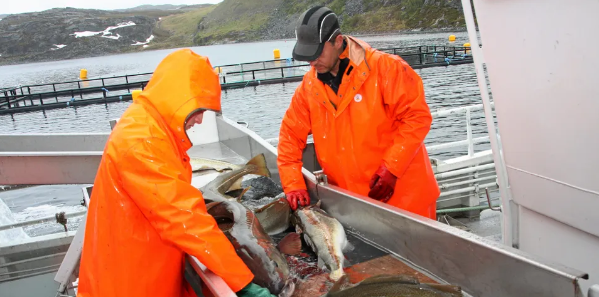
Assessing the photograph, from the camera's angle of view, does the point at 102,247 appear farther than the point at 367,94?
No

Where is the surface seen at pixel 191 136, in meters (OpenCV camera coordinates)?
(-1.83, -0.20, 7.73)

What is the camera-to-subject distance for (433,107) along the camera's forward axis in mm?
20248

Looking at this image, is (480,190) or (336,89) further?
(480,190)

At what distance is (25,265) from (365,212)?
191 inches

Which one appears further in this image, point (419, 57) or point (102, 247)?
point (419, 57)

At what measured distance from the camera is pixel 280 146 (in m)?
4.08

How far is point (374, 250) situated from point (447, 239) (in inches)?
26.7

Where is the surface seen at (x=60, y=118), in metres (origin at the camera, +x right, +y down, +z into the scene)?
(-12.70, -1.59, 24.34)

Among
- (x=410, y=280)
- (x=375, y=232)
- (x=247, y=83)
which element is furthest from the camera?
(x=247, y=83)

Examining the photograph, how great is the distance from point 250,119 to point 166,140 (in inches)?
764

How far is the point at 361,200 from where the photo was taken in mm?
3251

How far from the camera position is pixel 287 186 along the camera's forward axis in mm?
3954

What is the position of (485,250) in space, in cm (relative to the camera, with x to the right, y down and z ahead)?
(92, 51, 226)

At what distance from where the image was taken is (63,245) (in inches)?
231

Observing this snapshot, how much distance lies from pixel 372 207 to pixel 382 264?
427 mm

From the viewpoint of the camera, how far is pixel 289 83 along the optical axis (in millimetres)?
29674

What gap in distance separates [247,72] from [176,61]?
29.1 metres

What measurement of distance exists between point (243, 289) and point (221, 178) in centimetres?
221

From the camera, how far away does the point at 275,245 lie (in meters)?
3.08

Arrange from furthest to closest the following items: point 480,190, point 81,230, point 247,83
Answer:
point 247,83
point 480,190
point 81,230

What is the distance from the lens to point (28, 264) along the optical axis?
19.2ft

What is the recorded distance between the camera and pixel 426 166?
367 cm
